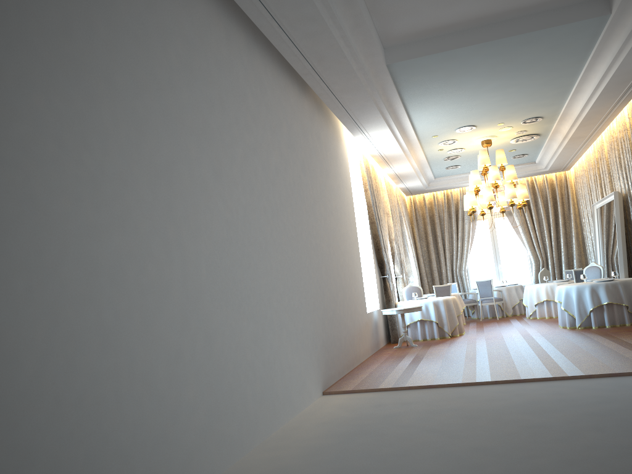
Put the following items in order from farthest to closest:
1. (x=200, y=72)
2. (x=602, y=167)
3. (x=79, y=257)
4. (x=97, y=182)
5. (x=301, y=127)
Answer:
(x=602, y=167)
(x=301, y=127)
(x=200, y=72)
(x=97, y=182)
(x=79, y=257)

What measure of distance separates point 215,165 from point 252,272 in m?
1.11

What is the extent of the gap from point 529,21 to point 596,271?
6694mm

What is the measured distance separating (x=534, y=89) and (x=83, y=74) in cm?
831

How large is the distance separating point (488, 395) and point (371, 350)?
445 cm

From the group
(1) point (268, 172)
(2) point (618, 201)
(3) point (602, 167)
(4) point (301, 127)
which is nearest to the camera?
(1) point (268, 172)

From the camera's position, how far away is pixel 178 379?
3.75 meters

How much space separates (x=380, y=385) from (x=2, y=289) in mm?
5186

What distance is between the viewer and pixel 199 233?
14.2 feet

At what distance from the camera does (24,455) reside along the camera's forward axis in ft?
8.04

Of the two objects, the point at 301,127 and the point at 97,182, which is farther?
the point at 301,127

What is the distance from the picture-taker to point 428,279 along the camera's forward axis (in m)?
17.8

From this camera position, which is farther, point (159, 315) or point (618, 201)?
point (618, 201)

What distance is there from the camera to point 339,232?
898cm

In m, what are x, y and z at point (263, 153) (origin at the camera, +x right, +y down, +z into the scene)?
(-0.57, -0.92, 6.02)

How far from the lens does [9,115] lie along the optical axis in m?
2.64

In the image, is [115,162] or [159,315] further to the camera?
[159,315]

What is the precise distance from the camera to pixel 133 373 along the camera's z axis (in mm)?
3284

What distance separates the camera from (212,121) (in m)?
4.84

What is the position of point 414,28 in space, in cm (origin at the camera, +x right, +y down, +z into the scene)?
(131, -277, 727)

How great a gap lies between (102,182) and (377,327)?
27.6 ft

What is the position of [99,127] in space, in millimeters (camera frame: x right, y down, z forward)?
(-1304, -660, 3300)

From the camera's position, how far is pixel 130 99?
12.0 ft
